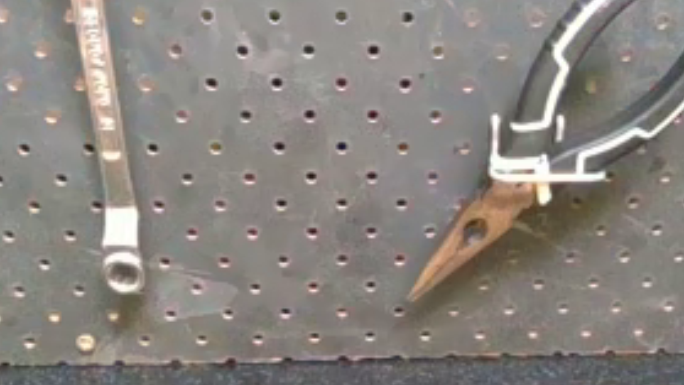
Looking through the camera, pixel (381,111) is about 33cm away.
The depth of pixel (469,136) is 34cm.
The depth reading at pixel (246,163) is 34cm.
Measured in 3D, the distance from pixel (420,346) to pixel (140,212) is 14cm.
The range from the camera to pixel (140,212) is 35cm.
